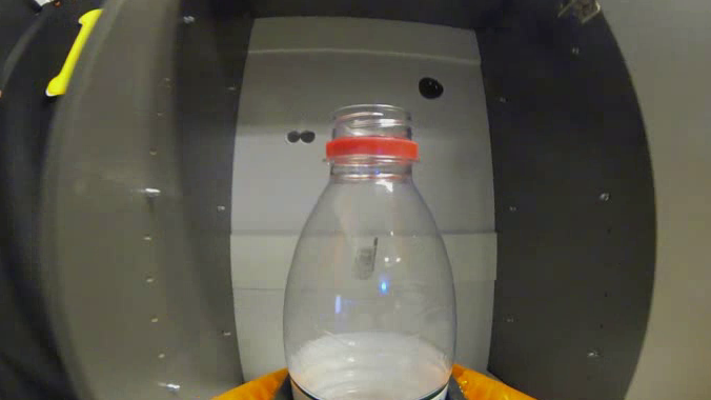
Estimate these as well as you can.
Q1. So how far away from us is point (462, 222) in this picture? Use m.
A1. 0.432 m

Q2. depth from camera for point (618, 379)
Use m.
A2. 0.170 m

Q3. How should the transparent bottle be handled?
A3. It should be held upright with a gentle grip, as it has no cap and its thin wall could be crushed.

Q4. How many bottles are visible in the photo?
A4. One bottle.

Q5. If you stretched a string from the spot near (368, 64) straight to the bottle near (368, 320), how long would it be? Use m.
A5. 0.437 m

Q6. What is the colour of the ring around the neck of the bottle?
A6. The ring around the neck of the bottle is red.

